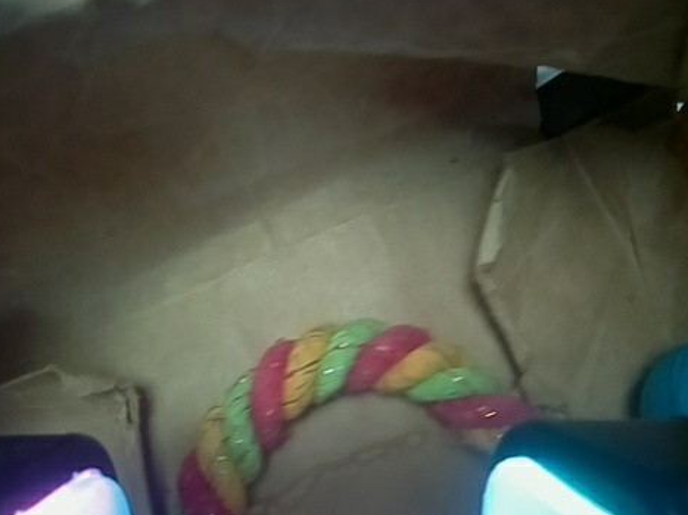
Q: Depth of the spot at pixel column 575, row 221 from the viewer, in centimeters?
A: Approximately 14.7 centimeters
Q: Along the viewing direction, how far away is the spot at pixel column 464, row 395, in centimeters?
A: Approximately 11.8 centimeters
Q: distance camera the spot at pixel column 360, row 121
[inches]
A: Approximately 5.5 inches
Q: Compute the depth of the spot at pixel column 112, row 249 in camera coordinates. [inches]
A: Approximately 5.0 inches
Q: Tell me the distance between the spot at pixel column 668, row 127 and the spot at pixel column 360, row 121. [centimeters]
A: Approximately 8.4 centimeters
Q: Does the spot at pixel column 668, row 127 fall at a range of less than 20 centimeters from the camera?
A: Yes
